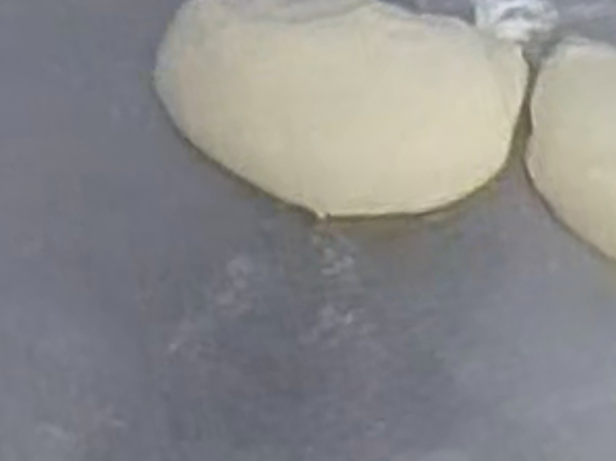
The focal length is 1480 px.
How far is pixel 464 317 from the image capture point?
1.790ft

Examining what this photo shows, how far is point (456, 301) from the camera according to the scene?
21.56 inches

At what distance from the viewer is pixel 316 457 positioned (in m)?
0.54

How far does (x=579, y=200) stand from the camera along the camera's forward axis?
531mm

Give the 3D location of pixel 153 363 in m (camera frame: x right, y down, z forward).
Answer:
(-0.057, 0.050, 0.557)

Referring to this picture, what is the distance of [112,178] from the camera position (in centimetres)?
58.0

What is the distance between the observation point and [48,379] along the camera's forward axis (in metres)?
0.56

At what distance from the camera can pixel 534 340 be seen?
0.54 meters

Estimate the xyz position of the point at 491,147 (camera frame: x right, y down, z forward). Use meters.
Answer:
(0.069, -0.031, 0.548)

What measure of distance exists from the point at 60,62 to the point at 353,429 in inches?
7.53

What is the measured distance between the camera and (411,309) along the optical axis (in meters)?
0.55

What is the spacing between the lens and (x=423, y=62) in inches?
21.42

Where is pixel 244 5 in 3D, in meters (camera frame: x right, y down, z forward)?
(-0.024, -0.085, 0.559)
